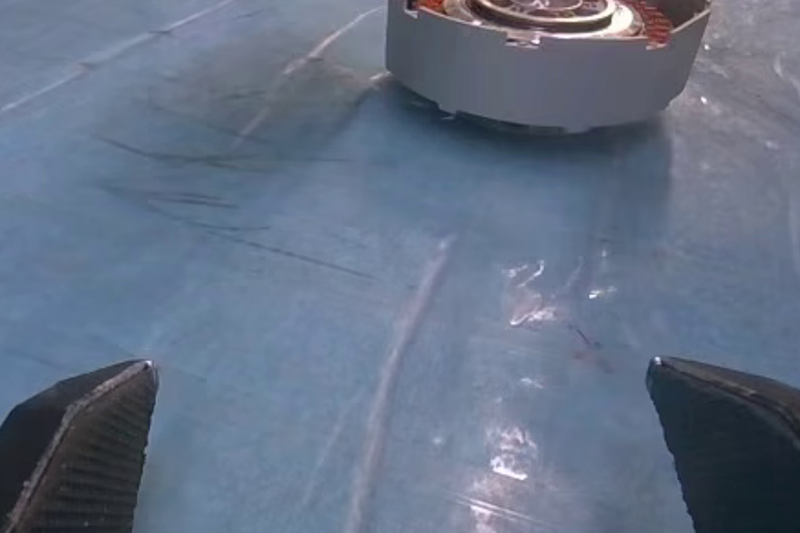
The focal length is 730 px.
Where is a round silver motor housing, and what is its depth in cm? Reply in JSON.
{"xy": [520, 76], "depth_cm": 18.5}
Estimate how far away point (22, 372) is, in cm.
13.3
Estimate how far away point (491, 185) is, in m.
0.188
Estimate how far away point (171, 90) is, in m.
0.226
